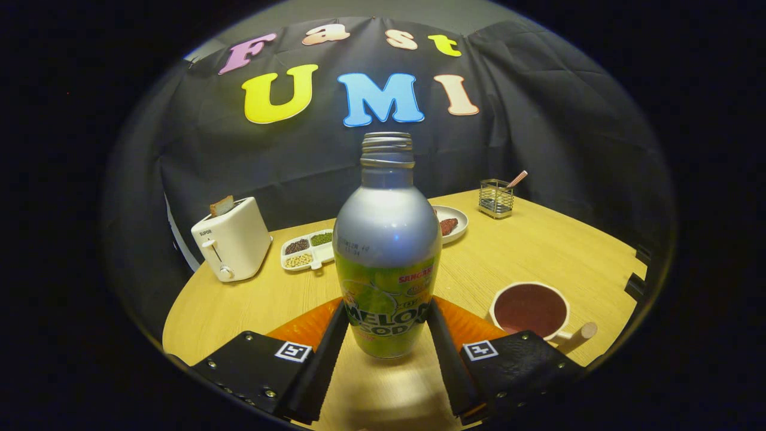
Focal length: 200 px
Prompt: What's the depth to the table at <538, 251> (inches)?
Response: approx. 11.6 in

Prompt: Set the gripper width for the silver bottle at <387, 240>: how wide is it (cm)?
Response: approx. 5.6 cm

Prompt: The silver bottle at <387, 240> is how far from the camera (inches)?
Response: approx. 3.3 in

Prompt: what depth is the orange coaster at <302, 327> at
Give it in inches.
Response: approx. 3.6 in

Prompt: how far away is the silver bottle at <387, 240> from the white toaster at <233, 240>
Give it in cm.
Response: approx. 38.3 cm

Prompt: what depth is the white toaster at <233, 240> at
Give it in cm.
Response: approx. 30.2 cm

